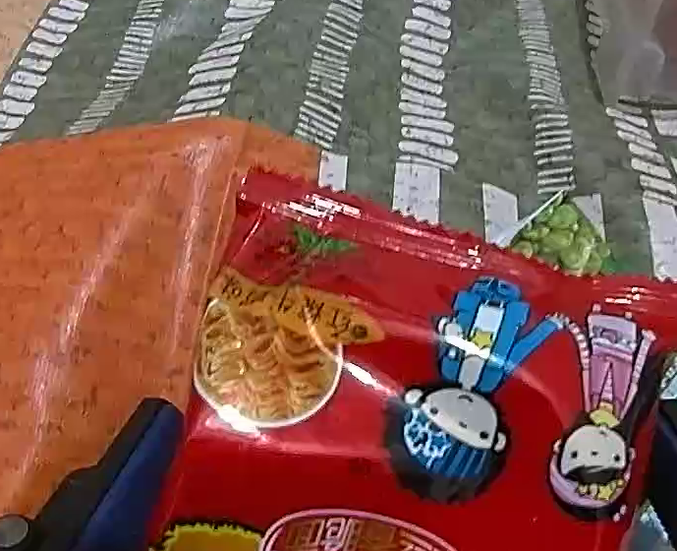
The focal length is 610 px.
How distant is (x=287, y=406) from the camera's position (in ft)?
0.297

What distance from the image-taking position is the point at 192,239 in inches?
5.12

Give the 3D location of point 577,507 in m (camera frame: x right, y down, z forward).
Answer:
(0.035, 0.036, 0.083)

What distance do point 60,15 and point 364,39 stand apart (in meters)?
0.110

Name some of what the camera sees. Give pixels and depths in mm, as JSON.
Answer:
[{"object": "red packet", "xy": [393, 494], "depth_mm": 84}, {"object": "quilt", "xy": [255, 22], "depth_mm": 180}]

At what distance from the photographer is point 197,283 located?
0.126 m

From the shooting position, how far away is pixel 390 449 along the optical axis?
0.087 m

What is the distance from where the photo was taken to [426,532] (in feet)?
0.267

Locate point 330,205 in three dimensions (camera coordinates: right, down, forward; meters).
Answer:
(-0.001, -0.013, 0.108)

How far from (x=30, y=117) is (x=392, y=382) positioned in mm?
142

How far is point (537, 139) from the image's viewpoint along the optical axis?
163 millimetres

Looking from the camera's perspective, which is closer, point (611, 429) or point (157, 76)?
point (611, 429)

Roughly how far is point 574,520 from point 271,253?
0.216 ft

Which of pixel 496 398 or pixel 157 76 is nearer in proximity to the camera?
pixel 496 398

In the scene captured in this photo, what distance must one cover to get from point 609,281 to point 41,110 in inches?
6.43

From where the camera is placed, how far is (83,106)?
0.541 feet

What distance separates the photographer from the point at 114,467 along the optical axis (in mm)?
84

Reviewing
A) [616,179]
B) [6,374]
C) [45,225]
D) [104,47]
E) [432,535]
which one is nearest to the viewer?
[432,535]
